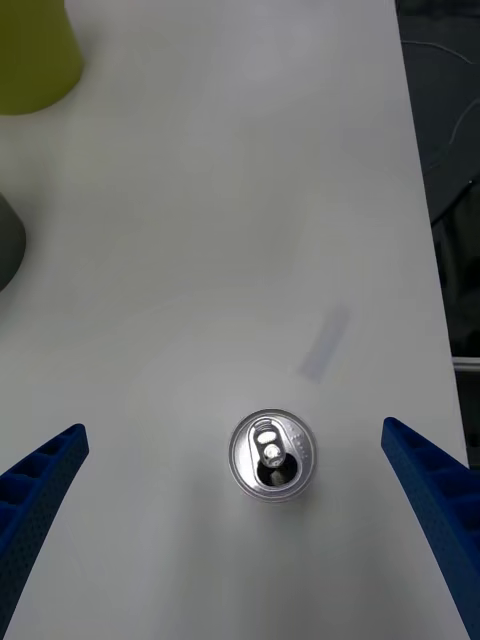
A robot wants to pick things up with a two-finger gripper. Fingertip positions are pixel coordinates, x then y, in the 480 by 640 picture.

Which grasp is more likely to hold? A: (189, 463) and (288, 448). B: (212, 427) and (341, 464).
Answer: B

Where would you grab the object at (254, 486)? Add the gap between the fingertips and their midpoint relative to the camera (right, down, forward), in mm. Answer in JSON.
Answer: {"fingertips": [[216, 453], [329, 462]], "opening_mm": 71, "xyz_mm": [21, 86, 249]}

